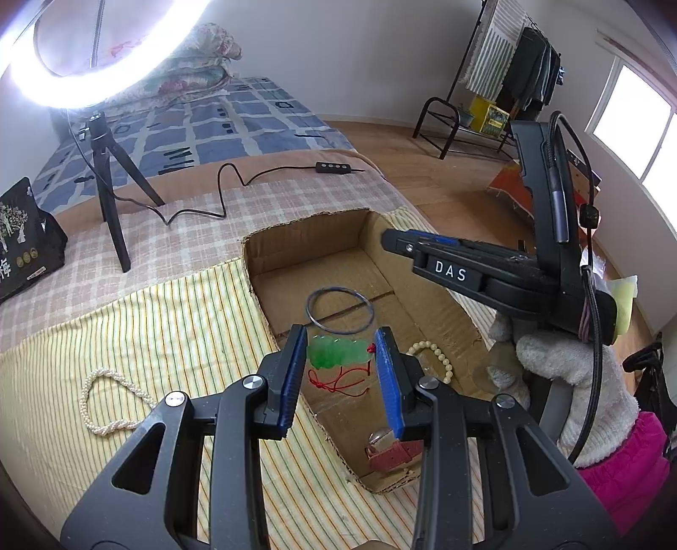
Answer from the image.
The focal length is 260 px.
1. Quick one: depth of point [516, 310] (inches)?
3.6 in.
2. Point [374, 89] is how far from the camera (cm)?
Roughly 150.3 cm.
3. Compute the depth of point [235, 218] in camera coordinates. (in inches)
Estimated at 13.7 in.
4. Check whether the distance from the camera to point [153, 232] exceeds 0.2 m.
yes
